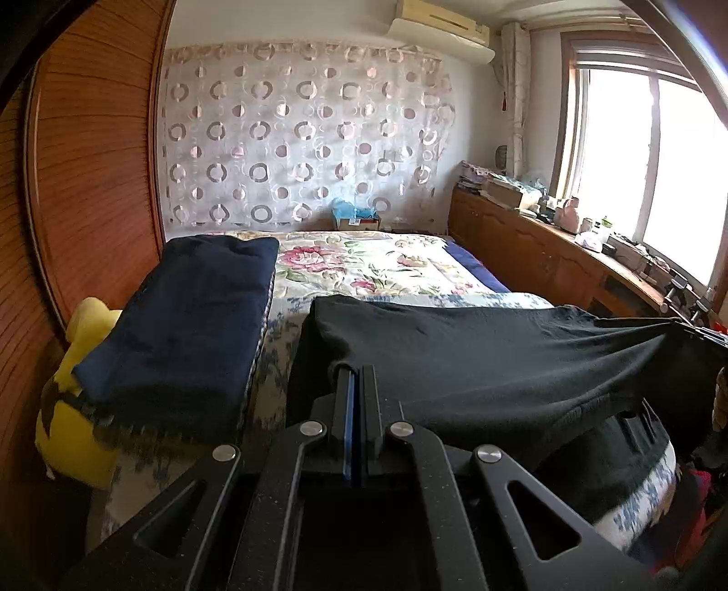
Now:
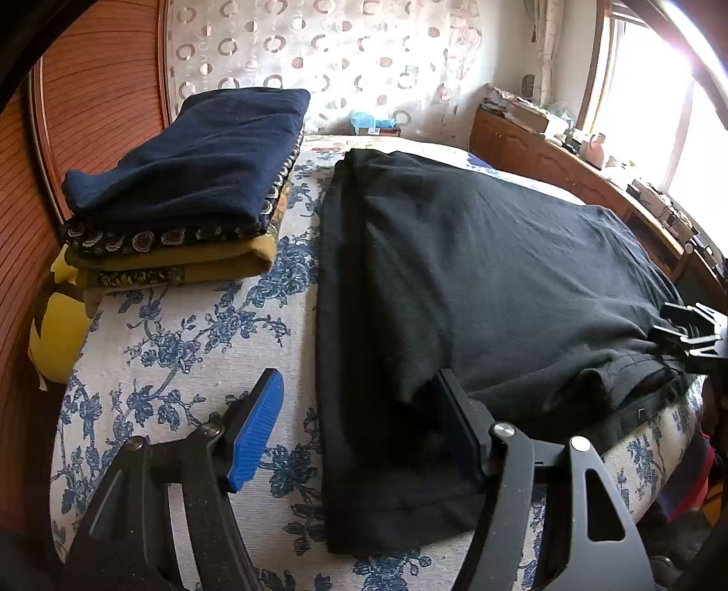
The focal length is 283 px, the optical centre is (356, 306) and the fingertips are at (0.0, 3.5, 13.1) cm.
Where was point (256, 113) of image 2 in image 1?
[225, 291]
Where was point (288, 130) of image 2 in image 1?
[253, 322]
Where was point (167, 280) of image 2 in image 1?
[170, 455]
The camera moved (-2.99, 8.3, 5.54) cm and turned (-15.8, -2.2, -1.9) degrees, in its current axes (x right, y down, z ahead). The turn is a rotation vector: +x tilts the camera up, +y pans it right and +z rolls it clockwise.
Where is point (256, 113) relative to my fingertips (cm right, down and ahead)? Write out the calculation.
Match in image 1: (225, 291)
Lens distortion: too large to triangulate
Depth by eye ≈ 19.8 cm
Right of the camera ≈ -9.0 cm
Down from the camera ≈ -17.4 cm
Offset = (right, down, depth) − fingertips = (-9.0, -17.4, 19.8) − (0.0, 3.5, 13.1) = (-9.0, -20.9, 6.7) cm
Would closing now pinch that exact spot? no
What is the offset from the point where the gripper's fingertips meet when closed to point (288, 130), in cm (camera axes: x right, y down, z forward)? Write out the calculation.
Match in image 1: (253, 322)
Lens distortion: too large to triangulate
Depth by eye ≈ 18.5 cm
Right of the camera ≈ -5.3 cm
Down from the camera ≈ -13.8 cm
Offset = (right, down, depth) − fingertips = (-5.3, -13.8, 18.5) − (0.0, 3.5, 13.1) = (-5.3, -17.3, 5.4) cm
Would closing now pinch that exact spot? no
